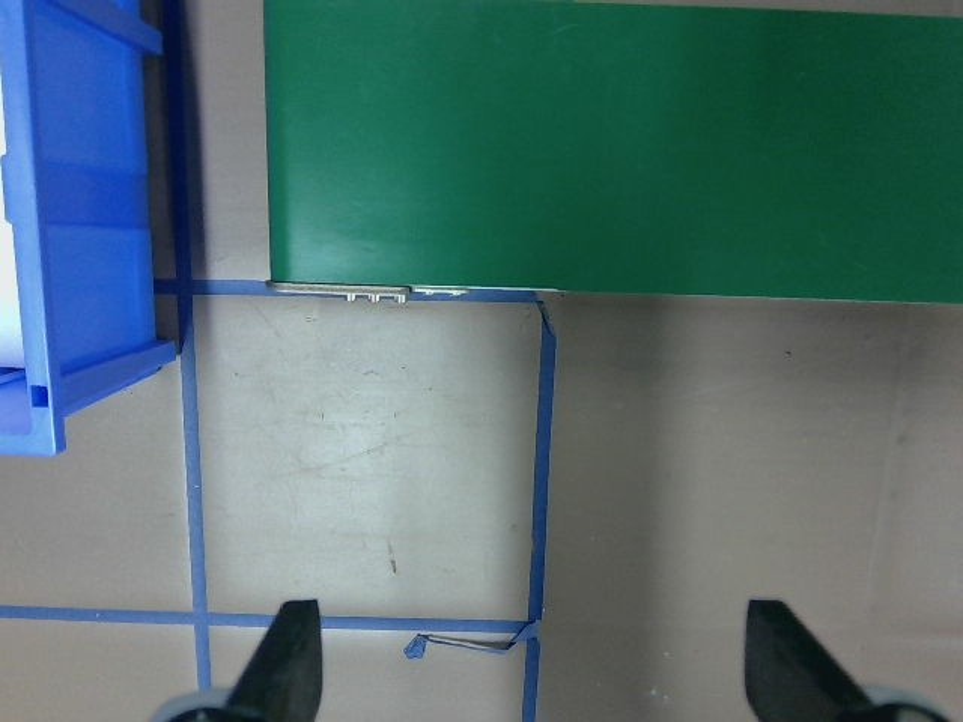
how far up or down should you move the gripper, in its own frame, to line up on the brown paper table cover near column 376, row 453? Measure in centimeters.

down 4.0

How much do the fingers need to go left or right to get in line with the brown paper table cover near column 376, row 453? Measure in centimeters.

left 8.9

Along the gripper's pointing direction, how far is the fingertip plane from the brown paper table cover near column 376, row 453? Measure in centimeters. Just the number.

31.5

